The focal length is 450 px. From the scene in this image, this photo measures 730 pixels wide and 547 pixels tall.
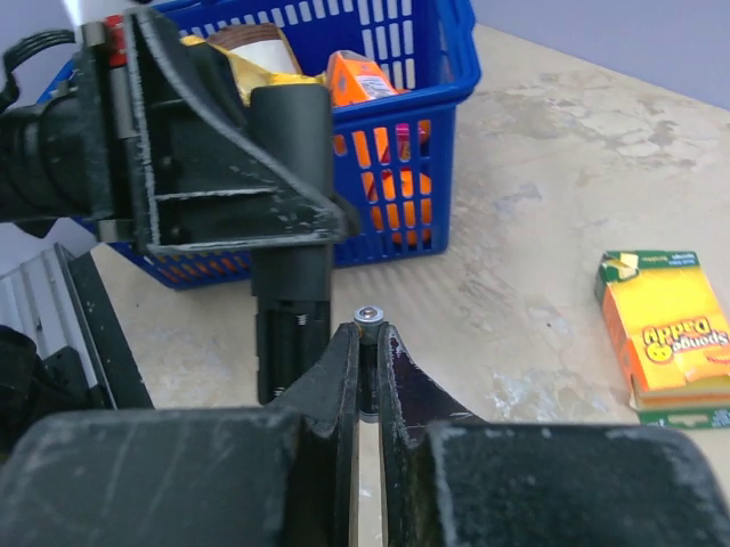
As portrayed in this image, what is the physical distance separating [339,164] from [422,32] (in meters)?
0.254

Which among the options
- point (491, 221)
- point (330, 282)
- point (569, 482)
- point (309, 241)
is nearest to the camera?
point (569, 482)

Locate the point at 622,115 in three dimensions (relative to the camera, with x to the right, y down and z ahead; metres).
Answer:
(0.305, -0.203, 0.545)

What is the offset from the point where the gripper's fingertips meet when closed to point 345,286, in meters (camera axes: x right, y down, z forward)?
(-0.029, -0.011, 0.327)

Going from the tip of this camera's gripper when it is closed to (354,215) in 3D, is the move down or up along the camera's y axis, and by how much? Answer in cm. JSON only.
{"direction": "up", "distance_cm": 4.7}

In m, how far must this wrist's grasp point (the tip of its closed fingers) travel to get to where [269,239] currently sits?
0.067

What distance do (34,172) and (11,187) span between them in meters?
0.018

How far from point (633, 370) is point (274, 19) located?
50.8 centimetres

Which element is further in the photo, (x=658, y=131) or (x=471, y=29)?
(x=658, y=131)

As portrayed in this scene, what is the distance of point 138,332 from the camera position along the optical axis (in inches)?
19.61

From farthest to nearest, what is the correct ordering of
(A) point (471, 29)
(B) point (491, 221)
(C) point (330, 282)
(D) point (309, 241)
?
(B) point (491, 221)
(A) point (471, 29)
(C) point (330, 282)
(D) point (309, 241)

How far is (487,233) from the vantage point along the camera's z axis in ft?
1.578

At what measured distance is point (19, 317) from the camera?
0.547 m

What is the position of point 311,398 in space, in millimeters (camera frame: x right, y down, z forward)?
(-12, 22, 85)

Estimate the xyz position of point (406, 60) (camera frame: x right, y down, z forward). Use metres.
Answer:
(0.040, -0.267, 0.543)

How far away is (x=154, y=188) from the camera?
18.5 centimetres

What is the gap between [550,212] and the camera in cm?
48.0

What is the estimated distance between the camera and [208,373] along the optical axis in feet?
1.473

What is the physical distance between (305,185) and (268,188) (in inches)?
0.60

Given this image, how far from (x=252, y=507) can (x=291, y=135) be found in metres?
0.178

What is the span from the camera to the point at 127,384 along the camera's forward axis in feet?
1.522

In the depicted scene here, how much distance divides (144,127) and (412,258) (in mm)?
331

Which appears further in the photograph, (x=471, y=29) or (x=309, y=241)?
(x=471, y=29)

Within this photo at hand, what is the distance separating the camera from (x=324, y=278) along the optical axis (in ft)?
0.661

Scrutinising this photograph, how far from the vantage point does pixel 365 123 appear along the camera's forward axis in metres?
0.309

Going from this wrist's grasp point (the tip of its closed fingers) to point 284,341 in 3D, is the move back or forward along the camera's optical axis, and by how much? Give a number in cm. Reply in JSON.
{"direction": "forward", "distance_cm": 5.7}

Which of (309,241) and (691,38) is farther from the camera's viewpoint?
(691,38)
